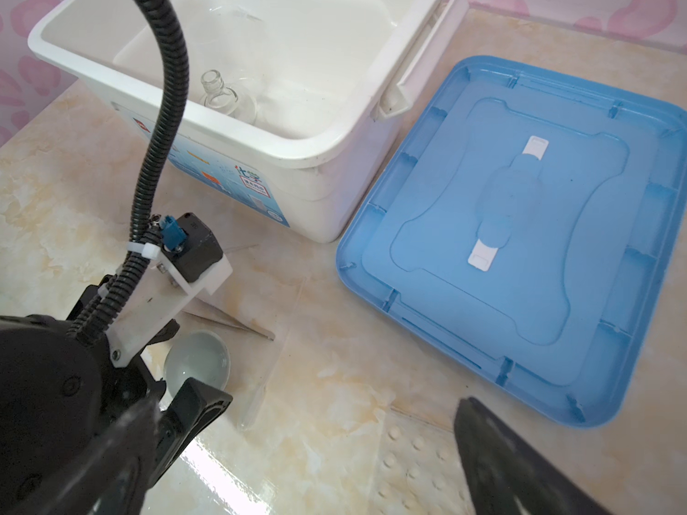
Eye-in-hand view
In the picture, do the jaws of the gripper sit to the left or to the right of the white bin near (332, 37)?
left

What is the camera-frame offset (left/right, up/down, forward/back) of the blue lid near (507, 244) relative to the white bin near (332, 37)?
right 163 mm, down 219 mm, back 53 mm

